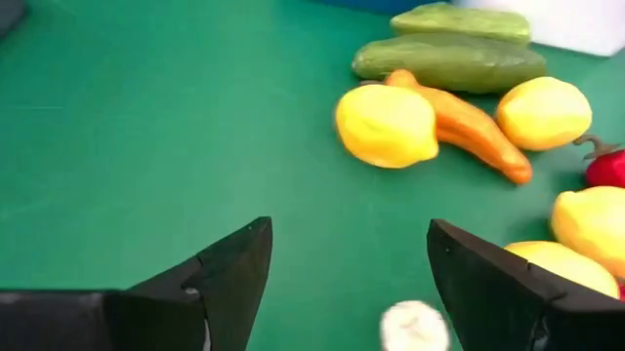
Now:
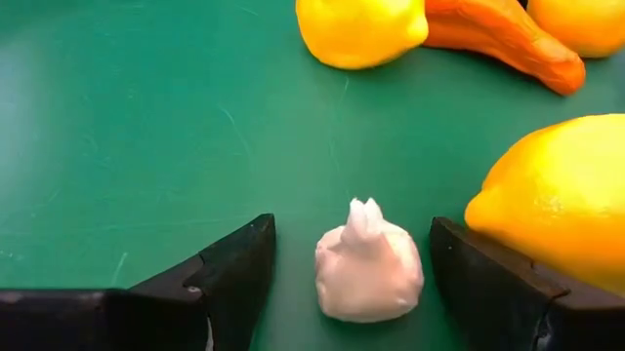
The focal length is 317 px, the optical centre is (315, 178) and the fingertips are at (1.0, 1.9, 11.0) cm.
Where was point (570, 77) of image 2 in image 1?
[522, 176]
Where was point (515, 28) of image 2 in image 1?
[490, 145]
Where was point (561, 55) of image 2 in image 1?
[518, 162]
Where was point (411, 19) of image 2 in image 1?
[427, 145]
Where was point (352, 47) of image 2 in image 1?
[383, 154]
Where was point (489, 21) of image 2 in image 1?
[475, 138]
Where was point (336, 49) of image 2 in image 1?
[371, 153]
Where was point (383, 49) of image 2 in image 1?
[406, 160]
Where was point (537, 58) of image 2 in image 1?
[503, 163]
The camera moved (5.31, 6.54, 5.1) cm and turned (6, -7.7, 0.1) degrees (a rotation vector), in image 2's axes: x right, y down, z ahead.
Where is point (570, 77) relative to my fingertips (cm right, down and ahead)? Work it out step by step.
In image 1: (522, 176)
Lens distortion: small
With the camera's turn undone = (522, 176) rotated by (-6, 7.7, -0.1) degrees = (590, 210)
Disparity in y = 210 - 77 = 133 px
Pixels from centre = 210 - 178 = 32 px
Depth = (focal length × move down - pixels from centre × move ahead) / disparity = (317 × 6.54 - 32 × 5.1) / 133 = (2073.18 - 163.2) / 133 = 1909.98 / 133 = 14.4 cm
Right of the camera ≈ 11.8 cm
Down from the camera ≈ -4.7 cm
Offset = (right, down, depth) - fingertips = (11.8, -4.7, 14.4) - (1.0, 1.9, 11.0) = (10.8, -6.6, 3.4) cm
If I closed now, would that point be between the fingertips? no
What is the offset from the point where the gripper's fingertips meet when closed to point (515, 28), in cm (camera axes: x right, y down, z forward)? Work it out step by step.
In image 1: (490, 145)
Lens distortion: small
With the camera's turn undone = (490, 145) rotated by (-6, 7.7, -0.1) degrees = (549, 177)
Disparity in y = 177 - 28 = 149 px
Pixels from centre = 177 - 178 = -1 px
Depth = (focal length × move down - pixels from centre × move ahead) / disparity = (317 × 6.54 - (-1) × 5.1) / 149 = (2073.18 - (-5.1)) / 149 = 2078.28 / 149 = 13.9 cm
Right of the camera = (x - centre x) × depth / focal length = (515 - 315) × 13.9 / 317 = 8.8 cm
Down from the camera = (y - centre y) × depth / focal length = (28 - 178) × 13.9 / 317 = -6.6 cm
Offset = (right, down, depth) - fingertips = (8.8, -6.6, 13.9) - (1.0, 1.9, 11.0) = (7.8, -8.5, 2.9) cm
If I closed now, would that point be between the fingertips? no
